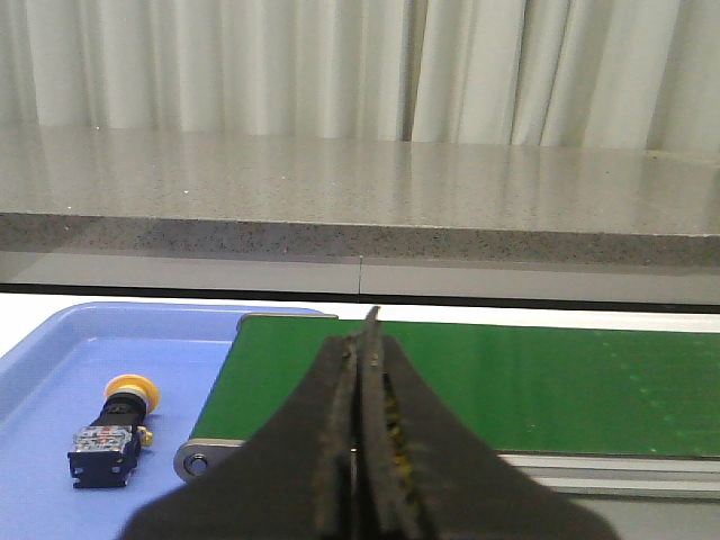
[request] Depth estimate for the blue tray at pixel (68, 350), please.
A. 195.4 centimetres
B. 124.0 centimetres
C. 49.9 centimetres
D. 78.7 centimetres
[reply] C
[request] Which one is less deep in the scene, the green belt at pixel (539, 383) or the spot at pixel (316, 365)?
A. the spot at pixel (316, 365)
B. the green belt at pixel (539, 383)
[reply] A
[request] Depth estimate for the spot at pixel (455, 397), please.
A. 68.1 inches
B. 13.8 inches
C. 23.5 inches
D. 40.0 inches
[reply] B
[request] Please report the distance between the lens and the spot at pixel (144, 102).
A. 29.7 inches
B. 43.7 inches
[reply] B
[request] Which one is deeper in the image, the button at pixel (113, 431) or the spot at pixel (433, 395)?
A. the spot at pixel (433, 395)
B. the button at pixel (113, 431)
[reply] B
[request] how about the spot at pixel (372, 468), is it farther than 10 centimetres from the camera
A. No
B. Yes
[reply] A
